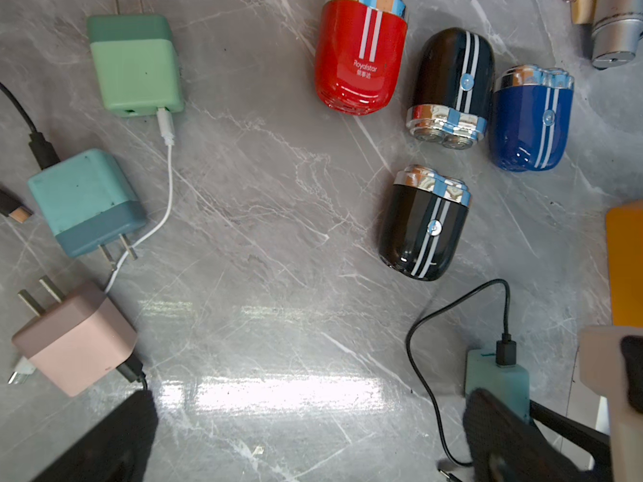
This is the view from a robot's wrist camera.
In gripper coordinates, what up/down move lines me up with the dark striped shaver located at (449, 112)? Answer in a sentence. For the arm to point straight at the dark striped shaver located at (449, 112), its up/down shift in the gripper's own frame is 0.054 m up.
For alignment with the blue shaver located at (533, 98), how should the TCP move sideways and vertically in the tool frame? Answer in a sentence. To center the blue shaver located at (533, 98) on the tool axis, the gripper moves 0.156 m to the right and 0.060 m up.
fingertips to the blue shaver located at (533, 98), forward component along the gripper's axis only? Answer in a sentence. Ignoring sideways offset, the blue shaver located at (533, 98) is ahead of the fingertips along the gripper's axis by 0.179 m.
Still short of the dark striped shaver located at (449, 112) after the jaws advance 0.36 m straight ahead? No.
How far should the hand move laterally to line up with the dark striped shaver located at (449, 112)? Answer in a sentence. Seen from the wrist camera, the dark striped shaver located at (449, 112) is offset from the fingertips by 0.090 m to the right.
